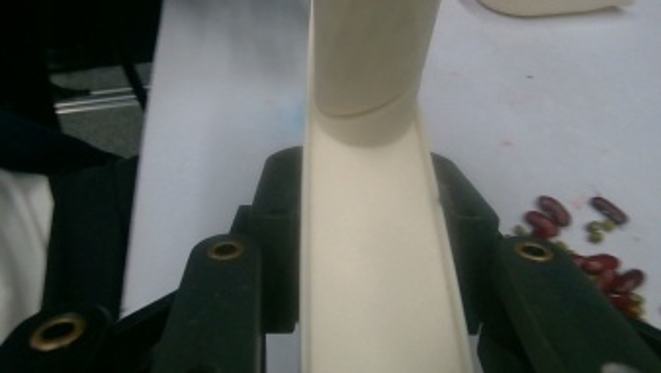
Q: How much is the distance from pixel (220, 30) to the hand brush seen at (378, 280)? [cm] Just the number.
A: 25.7
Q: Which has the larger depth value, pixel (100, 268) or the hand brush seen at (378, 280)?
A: pixel (100, 268)
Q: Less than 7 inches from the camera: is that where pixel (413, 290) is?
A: yes
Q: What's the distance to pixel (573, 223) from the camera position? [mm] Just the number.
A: 185
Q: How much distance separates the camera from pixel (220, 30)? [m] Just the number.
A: 0.285
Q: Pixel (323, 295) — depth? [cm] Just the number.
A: 7.4
